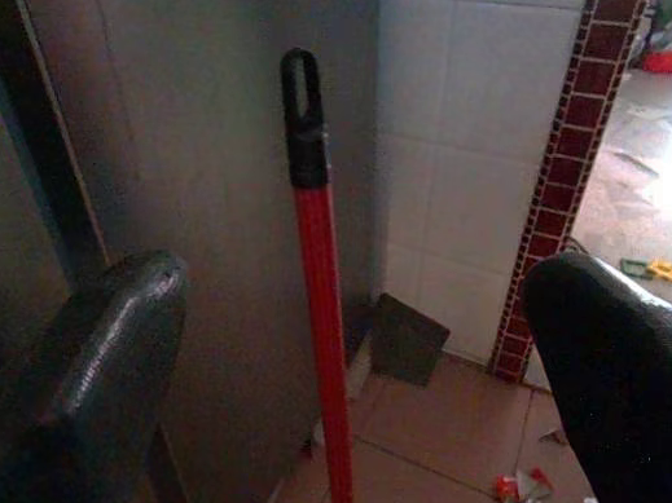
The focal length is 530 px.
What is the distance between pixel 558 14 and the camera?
77.3 cm

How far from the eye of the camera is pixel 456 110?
912 mm

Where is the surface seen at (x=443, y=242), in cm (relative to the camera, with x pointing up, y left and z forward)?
(1.8, -21.2, 105.4)

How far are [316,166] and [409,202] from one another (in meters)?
0.75

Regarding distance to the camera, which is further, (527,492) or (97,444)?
(527,492)

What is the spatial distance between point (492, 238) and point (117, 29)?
78.8cm

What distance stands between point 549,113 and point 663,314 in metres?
0.86

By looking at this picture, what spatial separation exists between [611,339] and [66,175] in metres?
0.38

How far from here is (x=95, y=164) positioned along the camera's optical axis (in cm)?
38.3

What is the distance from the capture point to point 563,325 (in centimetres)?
9.2

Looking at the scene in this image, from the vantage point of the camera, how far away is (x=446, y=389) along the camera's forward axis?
1116 mm

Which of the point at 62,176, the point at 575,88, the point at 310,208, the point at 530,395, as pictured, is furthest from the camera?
the point at 530,395

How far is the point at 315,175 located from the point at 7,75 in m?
0.22

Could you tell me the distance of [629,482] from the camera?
73 millimetres

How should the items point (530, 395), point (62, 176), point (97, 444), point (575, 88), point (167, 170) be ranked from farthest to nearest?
point (530, 395), point (575, 88), point (167, 170), point (62, 176), point (97, 444)

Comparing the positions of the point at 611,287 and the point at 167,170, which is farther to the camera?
the point at 167,170

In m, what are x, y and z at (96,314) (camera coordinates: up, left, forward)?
(-0.009, 0.033, 0.072)

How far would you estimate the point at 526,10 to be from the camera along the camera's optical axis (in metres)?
0.79

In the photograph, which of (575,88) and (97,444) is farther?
(575,88)

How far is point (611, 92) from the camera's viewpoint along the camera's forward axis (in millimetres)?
794

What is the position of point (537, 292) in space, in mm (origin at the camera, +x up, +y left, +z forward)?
(-8, -38, 101)

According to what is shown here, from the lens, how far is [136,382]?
0.246ft

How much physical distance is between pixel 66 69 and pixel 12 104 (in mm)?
49
